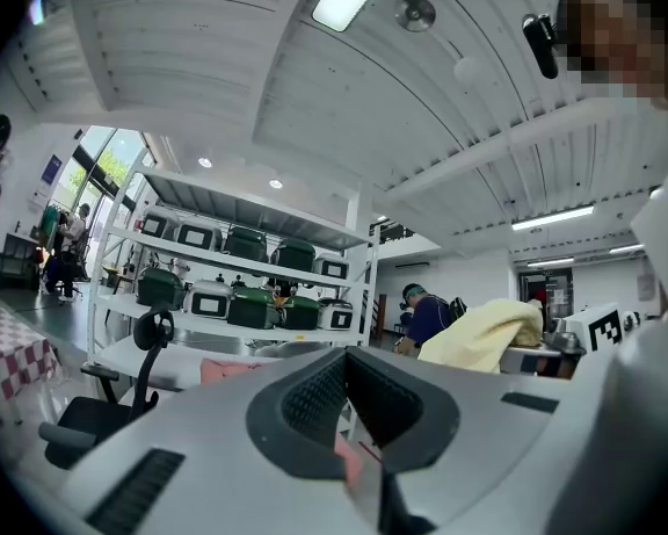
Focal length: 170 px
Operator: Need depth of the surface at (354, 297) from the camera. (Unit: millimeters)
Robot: 1852mm.
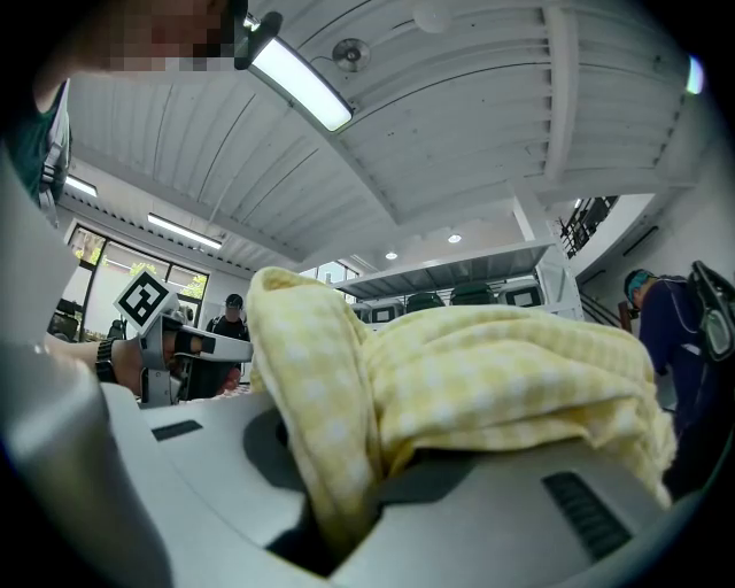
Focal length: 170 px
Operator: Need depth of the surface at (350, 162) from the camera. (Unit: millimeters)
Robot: 1318mm.
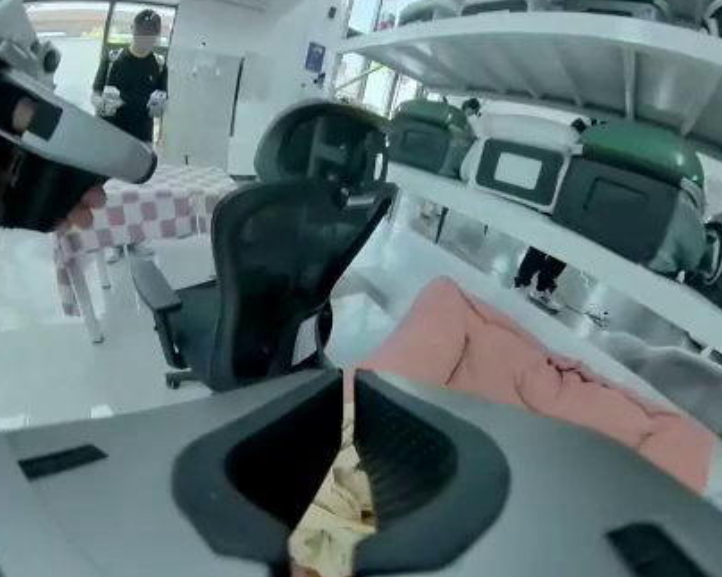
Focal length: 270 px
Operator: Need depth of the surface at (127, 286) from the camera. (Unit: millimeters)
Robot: 1392mm.
